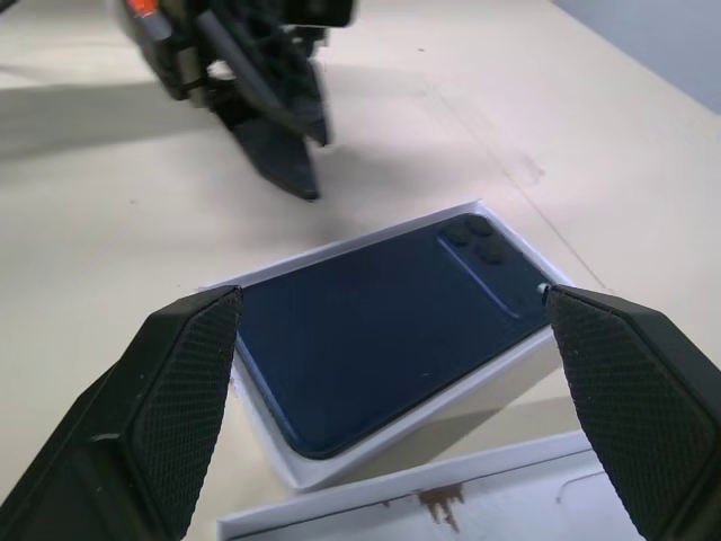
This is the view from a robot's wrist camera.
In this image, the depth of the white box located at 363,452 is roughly 16.6 centimetres.
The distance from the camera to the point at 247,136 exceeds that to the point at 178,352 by 13.4 centimetres.
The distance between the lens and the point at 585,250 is 30.4 centimetres.
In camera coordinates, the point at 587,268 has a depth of 29.1 centimetres.
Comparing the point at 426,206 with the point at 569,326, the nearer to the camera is the point at 569,326.
